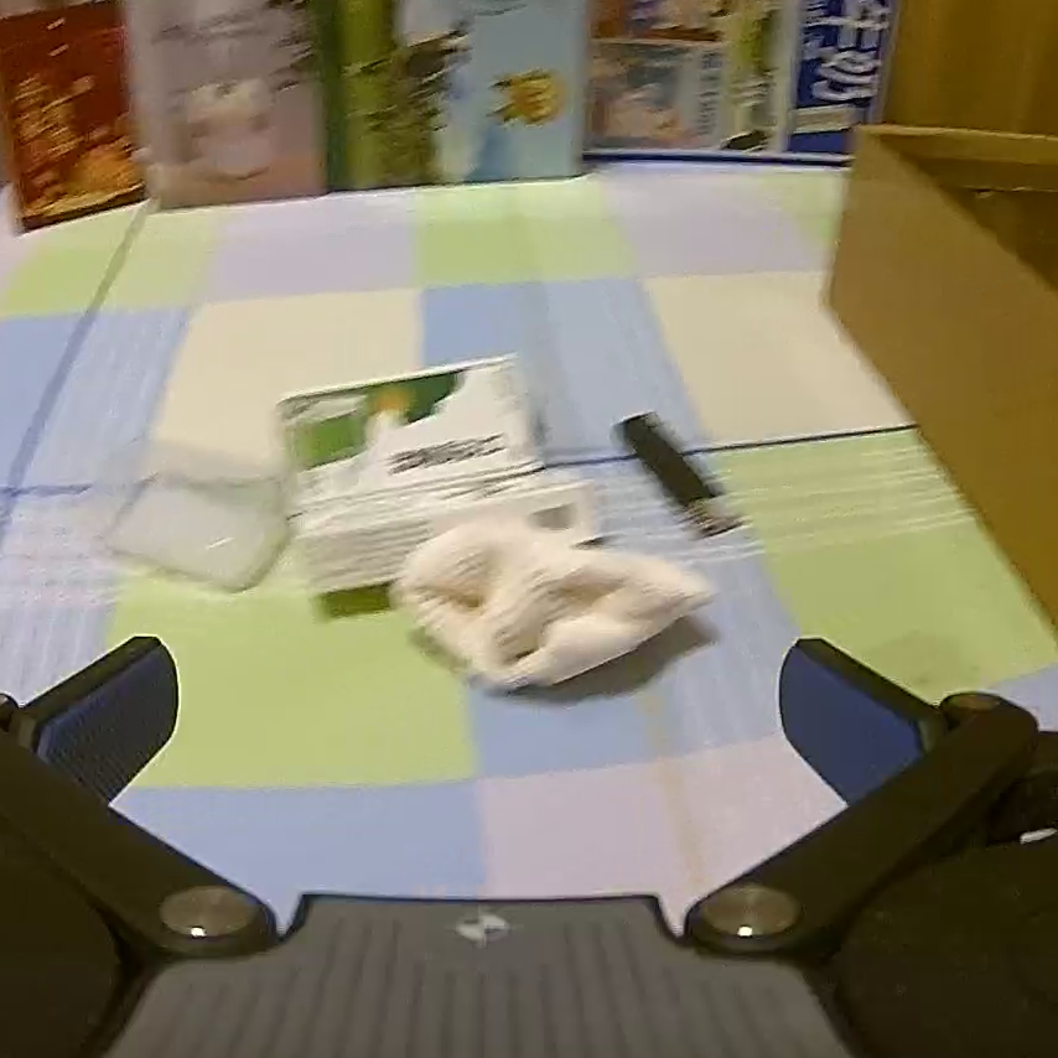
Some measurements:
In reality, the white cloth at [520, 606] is 57 millimetres wide.
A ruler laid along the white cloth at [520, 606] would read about 97 millimetres.
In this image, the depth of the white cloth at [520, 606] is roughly 331 millimetres.
